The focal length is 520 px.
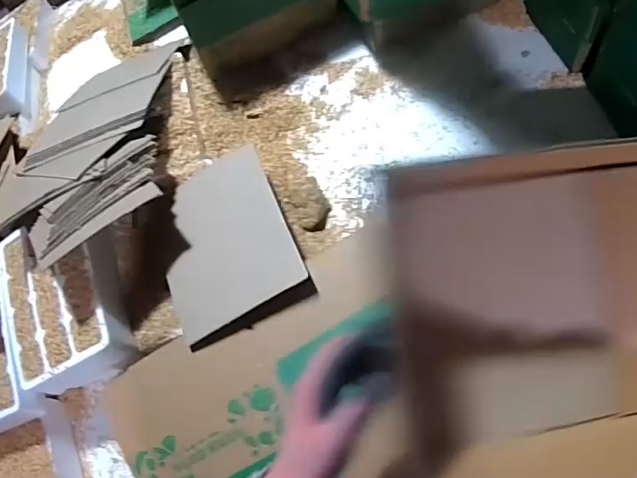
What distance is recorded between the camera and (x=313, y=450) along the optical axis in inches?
13.95

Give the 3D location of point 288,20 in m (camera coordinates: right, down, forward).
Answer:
(-0.062, -0.362, 0.814)

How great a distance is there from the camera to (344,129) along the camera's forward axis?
2.620 feet

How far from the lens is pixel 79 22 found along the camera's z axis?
3.389ft

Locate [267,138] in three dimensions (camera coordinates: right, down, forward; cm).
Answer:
(-8.3, -15.7, 81.2)

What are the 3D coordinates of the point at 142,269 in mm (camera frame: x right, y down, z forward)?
(-251, 42, 706)

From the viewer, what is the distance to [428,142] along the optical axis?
763mm

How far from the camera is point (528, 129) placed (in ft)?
2.45

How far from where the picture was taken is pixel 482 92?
776mm

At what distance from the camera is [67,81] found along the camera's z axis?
982 mm

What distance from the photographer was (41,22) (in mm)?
1022

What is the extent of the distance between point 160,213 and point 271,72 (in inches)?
12.56

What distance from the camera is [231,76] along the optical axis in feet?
2.82
